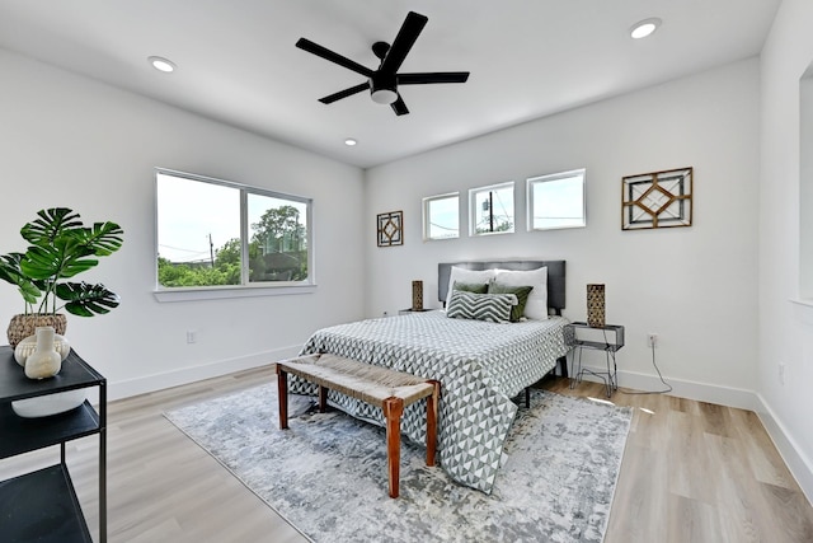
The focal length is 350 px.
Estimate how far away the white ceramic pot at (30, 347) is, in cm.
136.6
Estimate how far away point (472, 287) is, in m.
3.62
